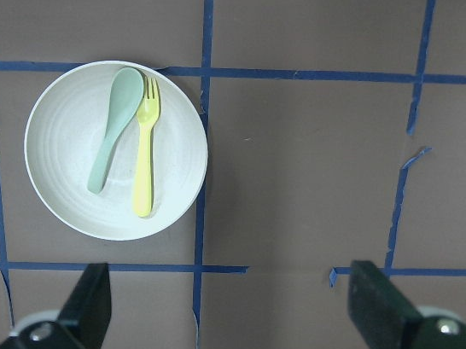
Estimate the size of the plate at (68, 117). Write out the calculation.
Real size ≈ 19.9 cm
Edges: (24, 151), (206, 151)
Size in the image = 206 - 24 = 182 px
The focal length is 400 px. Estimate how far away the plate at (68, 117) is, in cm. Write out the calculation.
Depth = focal length · real size / size in the image = 400 · 19.9 / 182 = 43.7 cm
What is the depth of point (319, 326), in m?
0.52
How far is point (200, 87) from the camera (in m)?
0.45
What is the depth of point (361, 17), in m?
0.43
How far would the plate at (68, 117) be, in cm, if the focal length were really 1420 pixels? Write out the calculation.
Depth = focal length · real size / size in the image = 1420 · 19.9 / 182 = 155.3 cm
